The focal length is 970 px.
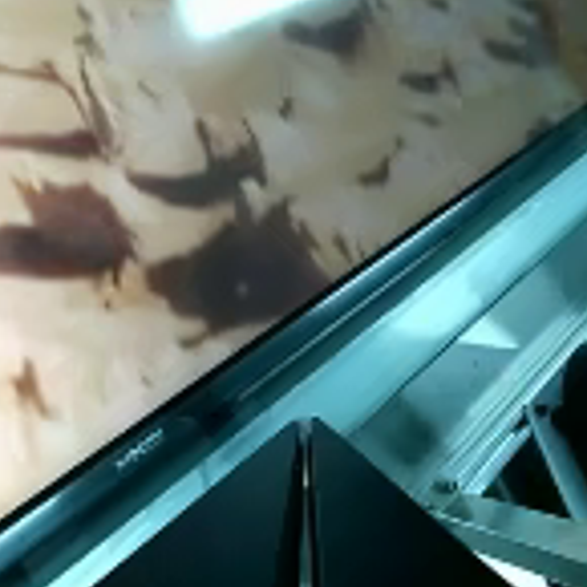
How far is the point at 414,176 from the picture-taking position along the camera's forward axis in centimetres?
59.1

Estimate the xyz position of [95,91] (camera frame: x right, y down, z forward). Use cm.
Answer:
(-8.9, -9.1, 43.7)

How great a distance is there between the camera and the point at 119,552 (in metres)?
0.402

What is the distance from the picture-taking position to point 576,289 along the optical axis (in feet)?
2.304

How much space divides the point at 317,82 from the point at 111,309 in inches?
7.61

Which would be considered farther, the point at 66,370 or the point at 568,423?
the point at 568,423

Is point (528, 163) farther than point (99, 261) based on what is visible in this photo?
Yes

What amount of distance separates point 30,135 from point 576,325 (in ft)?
1.359

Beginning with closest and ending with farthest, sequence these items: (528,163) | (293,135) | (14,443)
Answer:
(14,443) → (293,135) → (528,163)

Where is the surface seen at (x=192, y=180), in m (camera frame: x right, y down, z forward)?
(-0.048, -0.054, 0.466)

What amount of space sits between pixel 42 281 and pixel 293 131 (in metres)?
0.175

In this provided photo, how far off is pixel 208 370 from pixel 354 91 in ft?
0.643

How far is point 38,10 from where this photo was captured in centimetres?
42.5

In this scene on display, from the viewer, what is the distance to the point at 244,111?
498 mm

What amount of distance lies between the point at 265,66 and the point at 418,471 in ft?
0.778

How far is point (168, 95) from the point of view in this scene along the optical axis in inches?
18.33

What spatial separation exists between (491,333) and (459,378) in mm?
49

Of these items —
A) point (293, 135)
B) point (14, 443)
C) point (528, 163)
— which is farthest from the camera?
point (528, 163)

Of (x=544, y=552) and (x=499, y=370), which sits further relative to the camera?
(x=499, y=370)

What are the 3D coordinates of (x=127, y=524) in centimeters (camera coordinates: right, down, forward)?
(-7.0, 9.8, 41.1)

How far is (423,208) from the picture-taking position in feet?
1.985

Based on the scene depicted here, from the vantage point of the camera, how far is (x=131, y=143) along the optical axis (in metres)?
0.446

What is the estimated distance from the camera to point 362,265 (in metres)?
0.557
